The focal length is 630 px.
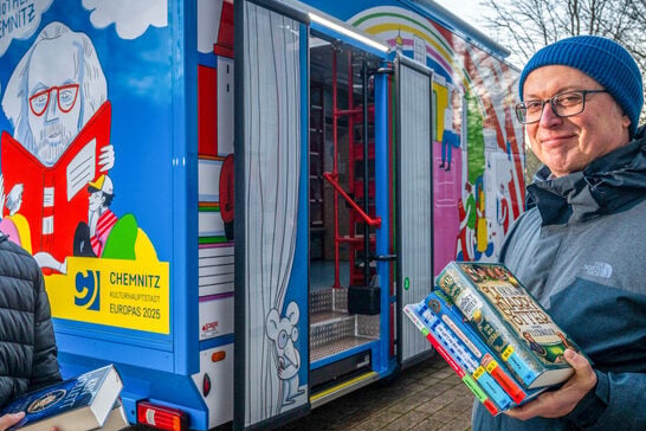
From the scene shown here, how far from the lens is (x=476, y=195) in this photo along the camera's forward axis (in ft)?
21.5

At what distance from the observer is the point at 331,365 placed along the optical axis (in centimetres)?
428

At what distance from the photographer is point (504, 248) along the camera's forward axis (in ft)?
6.30

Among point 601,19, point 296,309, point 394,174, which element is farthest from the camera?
point 601,19

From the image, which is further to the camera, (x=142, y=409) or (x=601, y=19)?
(x=601, y=19)

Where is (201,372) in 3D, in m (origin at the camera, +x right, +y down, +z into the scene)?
(-0.61, 0.79, 3.12)

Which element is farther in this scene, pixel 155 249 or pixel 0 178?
pixel 0 178

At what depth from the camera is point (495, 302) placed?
4.23 ft

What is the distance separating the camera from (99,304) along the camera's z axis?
341cm

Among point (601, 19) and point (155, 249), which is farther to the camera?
point (601, 19)

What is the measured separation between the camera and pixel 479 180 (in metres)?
6.62

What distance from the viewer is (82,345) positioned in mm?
3527

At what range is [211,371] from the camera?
10.4 ft

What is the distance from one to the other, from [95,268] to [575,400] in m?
2.81

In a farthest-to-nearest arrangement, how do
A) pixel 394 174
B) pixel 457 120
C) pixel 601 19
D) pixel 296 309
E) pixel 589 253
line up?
pixel 601 19 → pixel 457 120 → pixel 394 174 → pixel 296 309 → pixel 589 253

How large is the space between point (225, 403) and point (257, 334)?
390mm

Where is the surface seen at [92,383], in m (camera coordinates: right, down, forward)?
(-0.48, 0.35, 1.29)

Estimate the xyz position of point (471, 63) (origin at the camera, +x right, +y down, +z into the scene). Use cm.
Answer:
(144, -149, 638)

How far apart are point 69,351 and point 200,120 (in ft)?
5.31

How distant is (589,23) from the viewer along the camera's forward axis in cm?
1391

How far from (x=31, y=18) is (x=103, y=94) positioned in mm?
827

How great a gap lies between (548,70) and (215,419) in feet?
7.81

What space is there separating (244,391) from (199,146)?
4.19 feet
